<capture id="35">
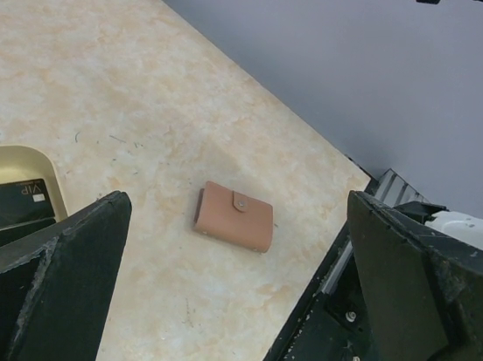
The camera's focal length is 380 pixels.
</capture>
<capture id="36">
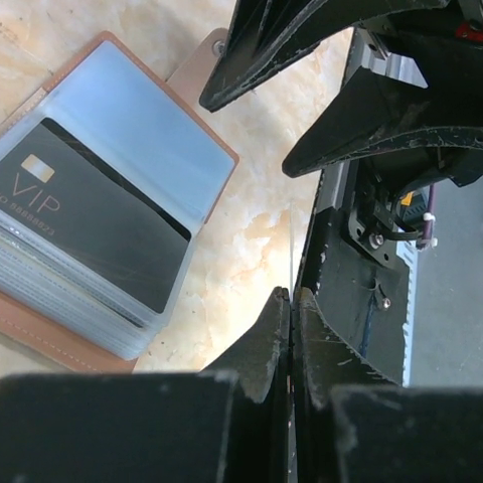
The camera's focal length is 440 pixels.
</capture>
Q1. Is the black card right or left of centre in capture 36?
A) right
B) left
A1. B) left

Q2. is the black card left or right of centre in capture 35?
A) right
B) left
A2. B) left

